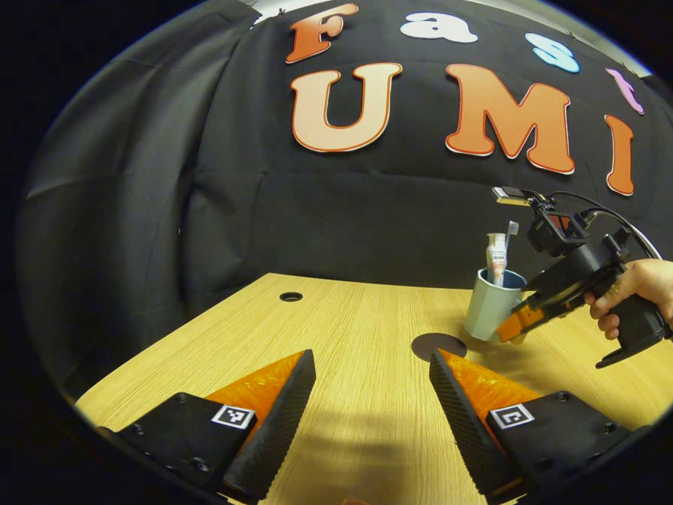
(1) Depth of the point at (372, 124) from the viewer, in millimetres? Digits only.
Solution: 552
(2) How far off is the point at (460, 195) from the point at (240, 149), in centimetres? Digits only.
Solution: 65.7
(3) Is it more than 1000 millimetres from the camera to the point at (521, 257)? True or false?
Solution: false
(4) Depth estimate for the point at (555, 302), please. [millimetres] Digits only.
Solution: 188
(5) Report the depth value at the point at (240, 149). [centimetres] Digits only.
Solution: 63.9
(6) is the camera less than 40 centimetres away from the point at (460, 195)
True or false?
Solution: false
